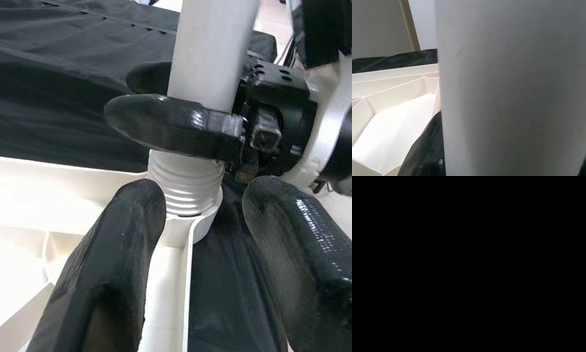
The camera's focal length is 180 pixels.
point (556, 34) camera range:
3.9 cm
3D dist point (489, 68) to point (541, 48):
1.3 cm
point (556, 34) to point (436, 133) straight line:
5.1 cm
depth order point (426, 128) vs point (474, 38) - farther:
point (426, 128)
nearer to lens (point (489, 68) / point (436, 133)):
point (489, 68)
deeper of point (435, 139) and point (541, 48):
point (435, 139)
